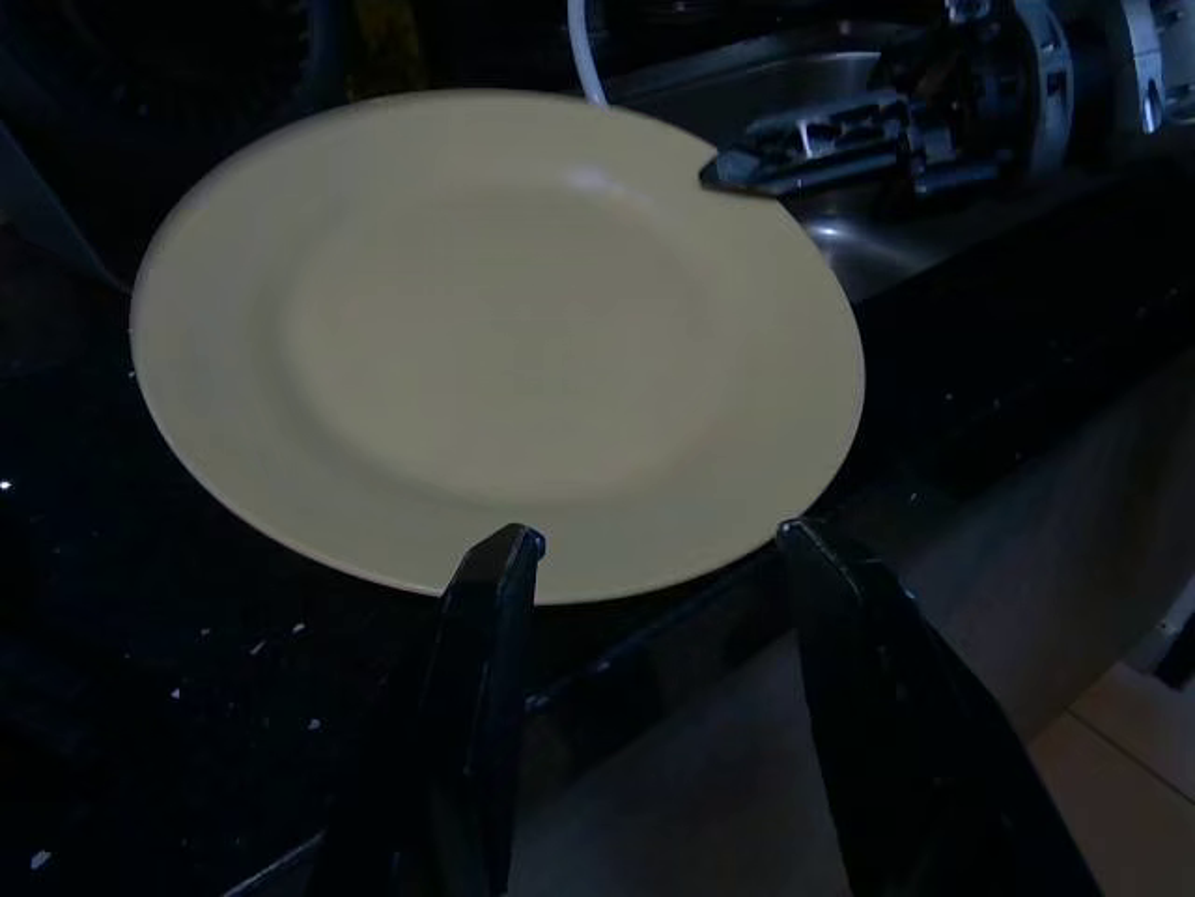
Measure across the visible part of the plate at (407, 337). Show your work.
Actual size ≈ 21.1 cm
Opposite edges: (132, 314), (861, 375)
Apparent size = √((861 - 132)² + (375 - 314)²) = 732 px
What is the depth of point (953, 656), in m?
0.08
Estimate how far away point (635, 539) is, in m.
0.19
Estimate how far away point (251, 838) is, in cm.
14.8
